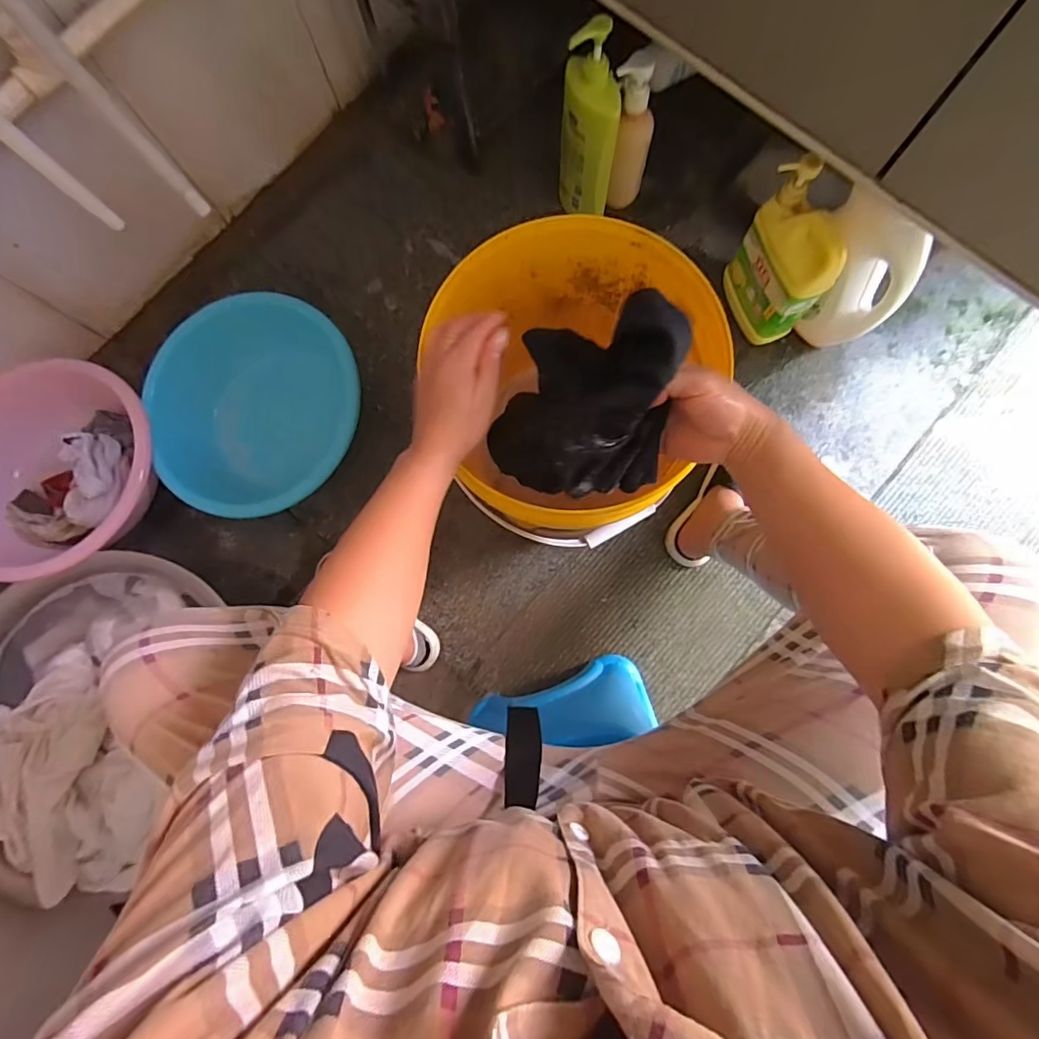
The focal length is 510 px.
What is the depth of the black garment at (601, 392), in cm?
39.4
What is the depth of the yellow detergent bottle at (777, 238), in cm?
75.6
